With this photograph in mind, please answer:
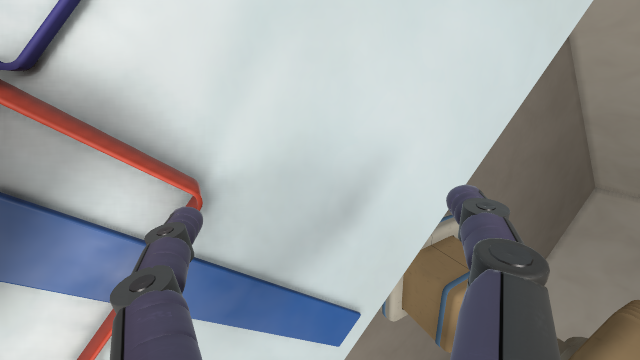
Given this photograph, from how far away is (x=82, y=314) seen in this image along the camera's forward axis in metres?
0.18

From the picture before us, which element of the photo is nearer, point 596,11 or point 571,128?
point 596,11

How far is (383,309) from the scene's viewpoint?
2.307ft

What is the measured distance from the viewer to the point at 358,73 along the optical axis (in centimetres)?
21.7

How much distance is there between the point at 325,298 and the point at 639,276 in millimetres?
3916

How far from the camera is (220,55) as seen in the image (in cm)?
16.7

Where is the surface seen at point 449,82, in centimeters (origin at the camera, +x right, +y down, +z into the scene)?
(13.9, -10.4, 27.0)

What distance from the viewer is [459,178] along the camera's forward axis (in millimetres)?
332

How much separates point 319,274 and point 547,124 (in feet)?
8.56

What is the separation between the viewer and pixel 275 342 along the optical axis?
0.27 meters

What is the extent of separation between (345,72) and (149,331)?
206mm

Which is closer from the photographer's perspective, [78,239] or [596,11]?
[78,239]

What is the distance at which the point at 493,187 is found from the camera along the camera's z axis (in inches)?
76.97

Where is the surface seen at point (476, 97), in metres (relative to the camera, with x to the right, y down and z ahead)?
(0.185, -0.097, 0.297)

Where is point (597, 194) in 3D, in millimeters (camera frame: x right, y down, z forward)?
(3291, 172, 2990)

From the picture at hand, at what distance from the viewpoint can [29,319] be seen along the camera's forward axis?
0.16 metres

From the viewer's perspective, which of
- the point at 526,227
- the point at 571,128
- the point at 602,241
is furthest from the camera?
the point at 602,241

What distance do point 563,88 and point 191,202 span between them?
2.79m

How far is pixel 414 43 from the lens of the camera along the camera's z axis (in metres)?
0.23

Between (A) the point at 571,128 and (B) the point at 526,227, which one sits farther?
(B) the point at 526,227

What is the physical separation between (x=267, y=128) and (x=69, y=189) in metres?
0.13

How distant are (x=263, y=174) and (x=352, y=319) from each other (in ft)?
0.73

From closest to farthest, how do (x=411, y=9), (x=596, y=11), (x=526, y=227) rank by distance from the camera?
(x=411, y=9) < (x=596, y=11) < (x=526, y=227)
